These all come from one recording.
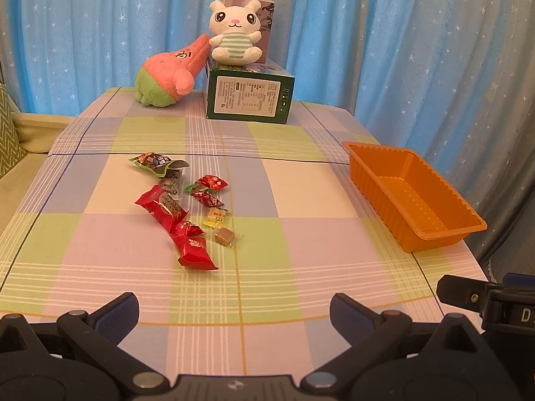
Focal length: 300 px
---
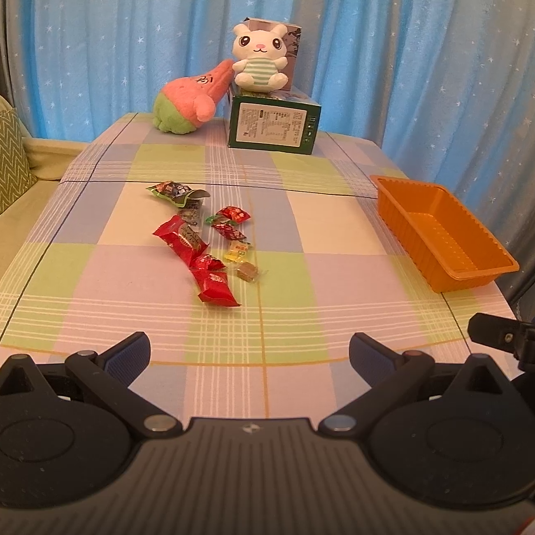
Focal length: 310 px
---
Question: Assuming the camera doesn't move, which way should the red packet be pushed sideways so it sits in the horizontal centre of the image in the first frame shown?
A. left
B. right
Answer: B

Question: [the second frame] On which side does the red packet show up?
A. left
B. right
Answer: A

